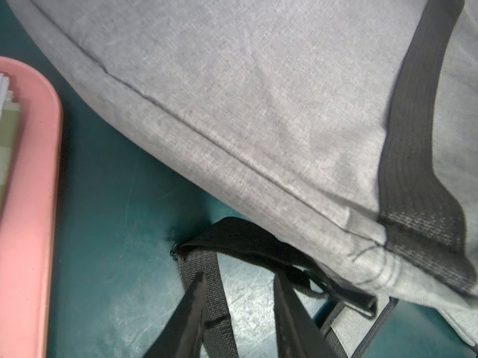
The bag at pixel [343, 116]: which way does the pink tray at pixel [10, 326] have to move to get there, right or left?
A. left
B. right
B
Considering only the image's vertical axis, to reach the pink tray at pixel [10, 326], which way does the bag at pixel [343, 116] need to move?
A. down
B. up
A
